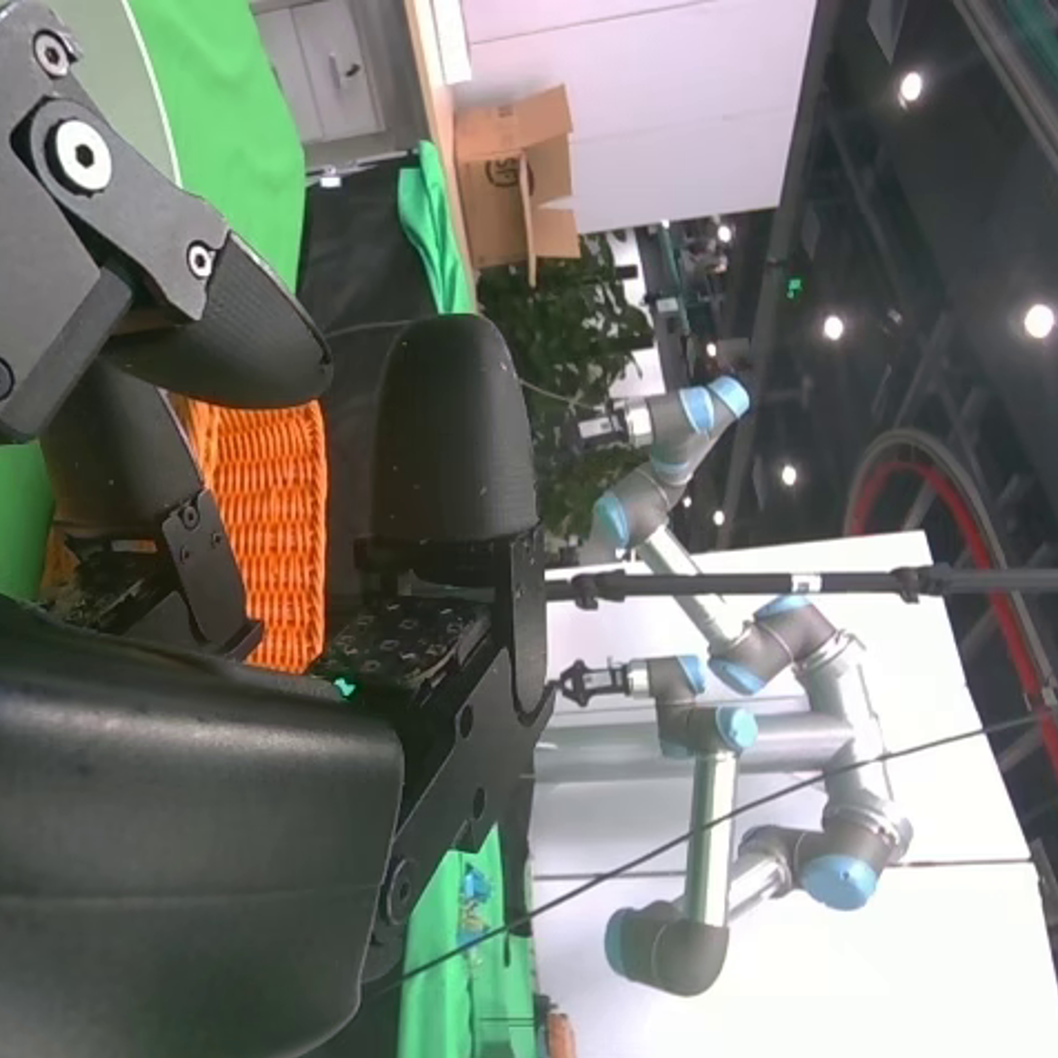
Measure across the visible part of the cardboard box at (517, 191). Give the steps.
Real size ≈ 45.2 cm
Opposite edges: (511, 106), (522, 261)
Apparent size = sqrt((522 - 511)^2 + (261 - 106)^2) = 155 px
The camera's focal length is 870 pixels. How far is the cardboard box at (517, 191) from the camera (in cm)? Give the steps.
Distance from the camera = focal length * real size / apparent size = 870 * 45.2 / 155 = 253.7 cm
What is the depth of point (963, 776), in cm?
191.1
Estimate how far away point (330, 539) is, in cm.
108.3
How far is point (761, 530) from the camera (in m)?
6.14
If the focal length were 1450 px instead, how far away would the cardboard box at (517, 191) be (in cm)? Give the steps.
Distance from the camera = focal length * real size / apparent size = 1450 * 45.2 / 155 = 422.8 cm
